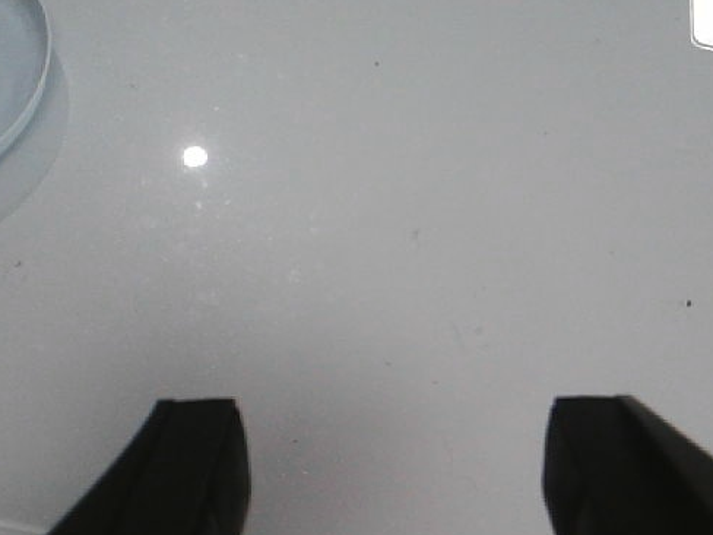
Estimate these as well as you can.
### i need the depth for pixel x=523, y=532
Looks like 32.8 cm.

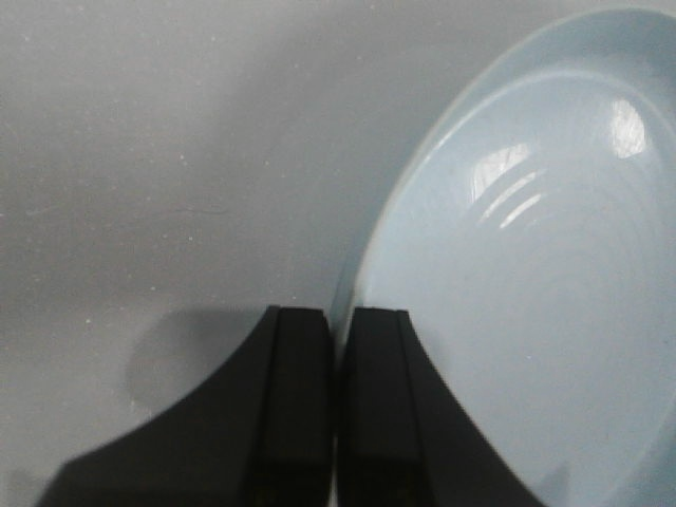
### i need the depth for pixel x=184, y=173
Looks like 14.3 cm.

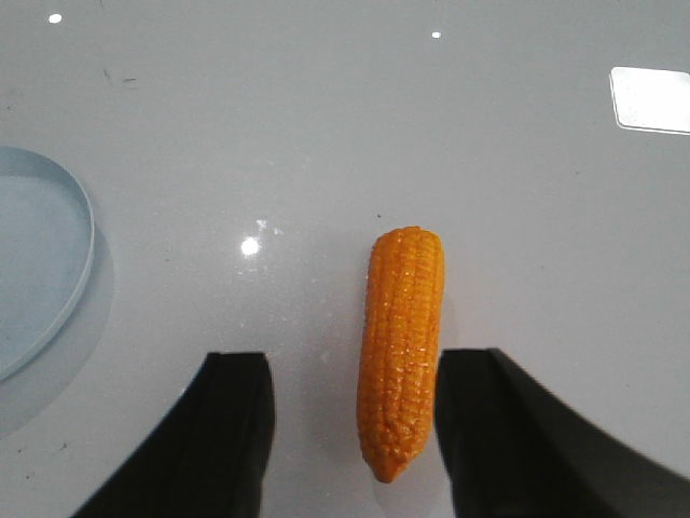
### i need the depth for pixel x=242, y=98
Looks like 41.8 cm.

